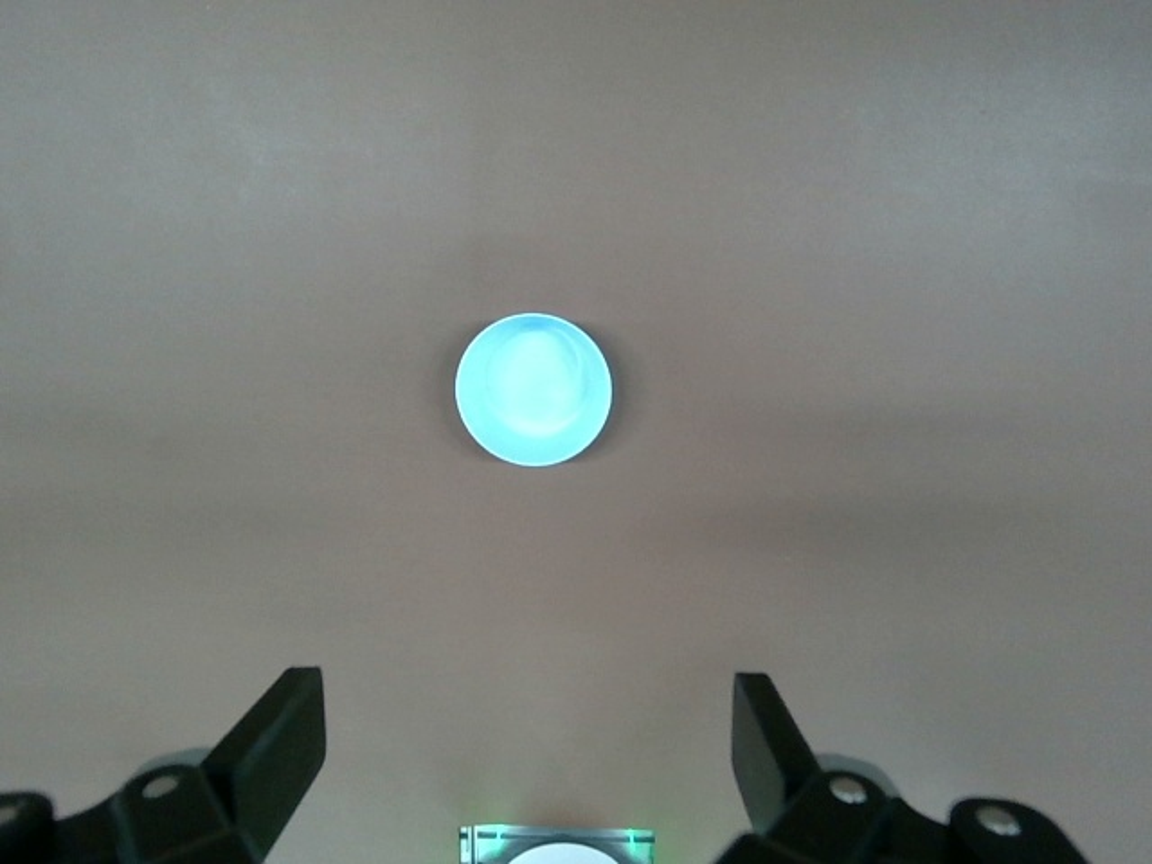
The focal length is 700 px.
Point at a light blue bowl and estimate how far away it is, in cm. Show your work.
Position in the image: (533, 382)
Endpoints: (456, 389), (611, 389)
Span in pixels = 611 - 456 = 155 px
Physical span ≈ 12.2 cm
Depth = focal length * physical span / span in pixels = 700 * 12.2 / 155 = 55.1 cm
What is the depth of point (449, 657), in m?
0.646
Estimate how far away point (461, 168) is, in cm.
53.9
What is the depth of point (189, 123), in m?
0.530
